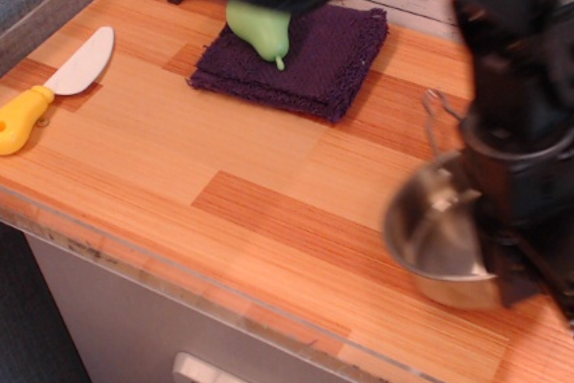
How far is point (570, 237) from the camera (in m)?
0.310
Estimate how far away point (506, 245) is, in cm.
33.0
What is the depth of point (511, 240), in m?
0.331
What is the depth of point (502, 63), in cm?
26.9
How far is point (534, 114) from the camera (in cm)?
27.6
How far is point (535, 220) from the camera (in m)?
0.318
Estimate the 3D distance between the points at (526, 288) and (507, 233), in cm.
2.5
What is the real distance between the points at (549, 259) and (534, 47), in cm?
8.4
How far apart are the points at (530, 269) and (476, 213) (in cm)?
3.3
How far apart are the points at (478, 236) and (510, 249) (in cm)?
3.4
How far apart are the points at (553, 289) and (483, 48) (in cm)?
10.6
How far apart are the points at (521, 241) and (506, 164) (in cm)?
4.7
